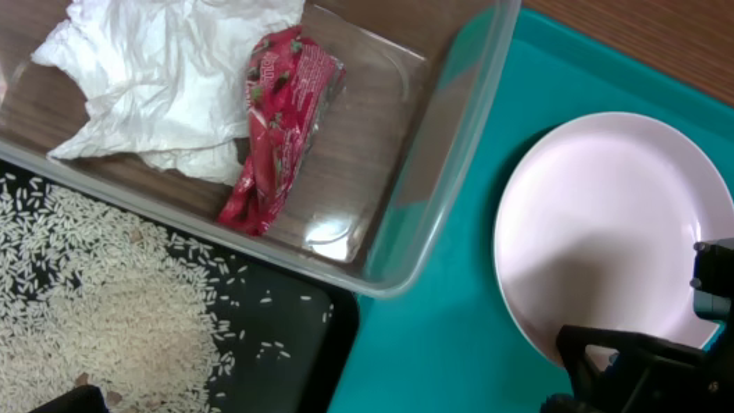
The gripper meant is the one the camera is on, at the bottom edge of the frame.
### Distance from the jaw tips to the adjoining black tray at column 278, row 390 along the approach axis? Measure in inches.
approx. 6.2 in

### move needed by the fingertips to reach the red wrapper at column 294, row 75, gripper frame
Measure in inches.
0.7 in left, 1.9 in up, 8.2 in forward

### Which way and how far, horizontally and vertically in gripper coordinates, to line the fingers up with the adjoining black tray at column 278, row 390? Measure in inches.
1.2 in left, 5.6 in down

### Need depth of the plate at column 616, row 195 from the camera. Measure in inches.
approx. 12.9 in

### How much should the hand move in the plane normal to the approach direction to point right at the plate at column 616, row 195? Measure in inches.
8.4 in right, 1.4 in down

